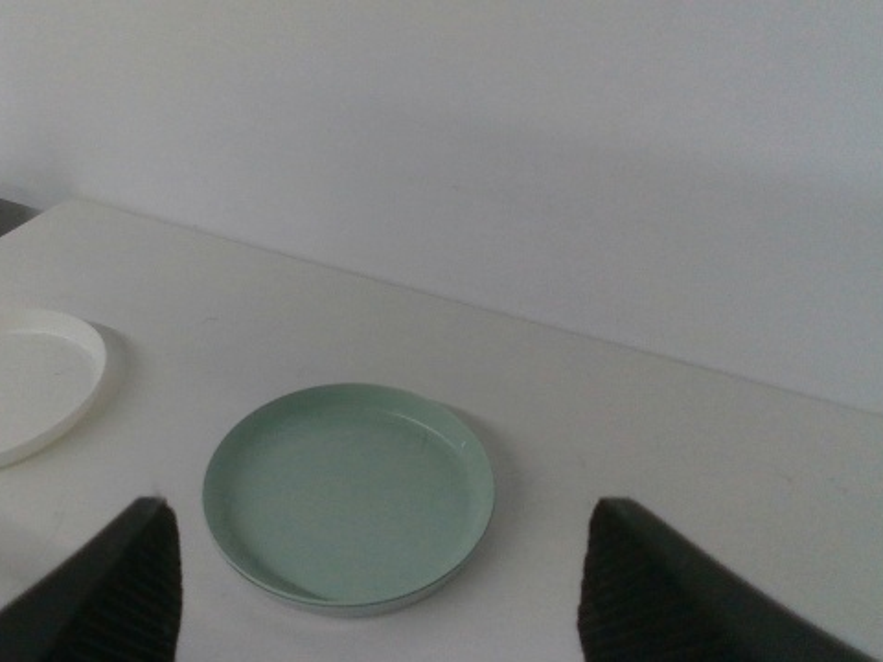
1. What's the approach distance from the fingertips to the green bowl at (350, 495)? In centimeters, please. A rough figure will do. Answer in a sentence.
The axial distance from the jaws to the green bowl at (350, 495) is 36 centimeters.
